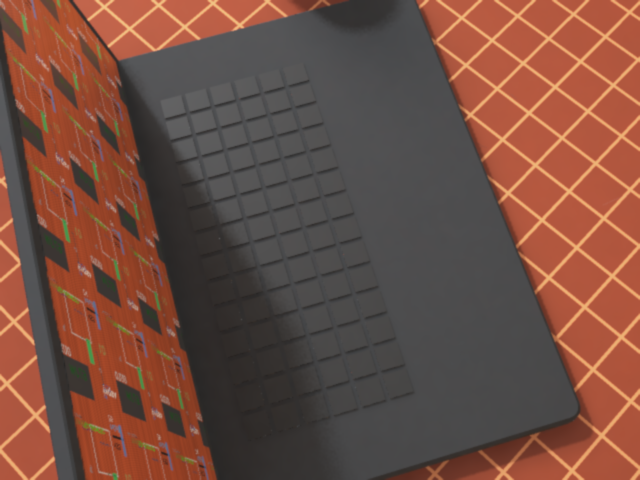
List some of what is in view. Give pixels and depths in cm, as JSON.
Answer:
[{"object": "laptop", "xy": [264, 252], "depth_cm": 63.4}]

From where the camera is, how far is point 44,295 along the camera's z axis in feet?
1.32

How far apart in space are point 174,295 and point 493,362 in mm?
219

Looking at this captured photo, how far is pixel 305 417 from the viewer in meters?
0.59

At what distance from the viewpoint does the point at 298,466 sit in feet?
1.90

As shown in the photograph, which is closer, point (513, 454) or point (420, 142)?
point (513, 454)

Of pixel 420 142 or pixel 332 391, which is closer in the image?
pixel 332 391

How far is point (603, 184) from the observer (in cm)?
66.0

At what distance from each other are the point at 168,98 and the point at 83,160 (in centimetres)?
17.3

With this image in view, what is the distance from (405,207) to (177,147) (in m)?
0.17

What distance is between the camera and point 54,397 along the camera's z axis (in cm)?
38.2

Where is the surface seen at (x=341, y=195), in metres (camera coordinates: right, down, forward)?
(0.015, -0.032, 0.649)

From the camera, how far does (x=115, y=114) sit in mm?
633

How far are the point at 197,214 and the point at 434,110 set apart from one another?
7.47 inches

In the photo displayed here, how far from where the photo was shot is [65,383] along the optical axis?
391 millimetres

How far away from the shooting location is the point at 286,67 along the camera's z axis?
69.1cm

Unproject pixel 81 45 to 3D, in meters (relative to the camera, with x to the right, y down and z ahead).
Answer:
(-0.158, -0.129, 0.607)

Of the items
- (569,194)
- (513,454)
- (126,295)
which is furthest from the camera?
(569,194)
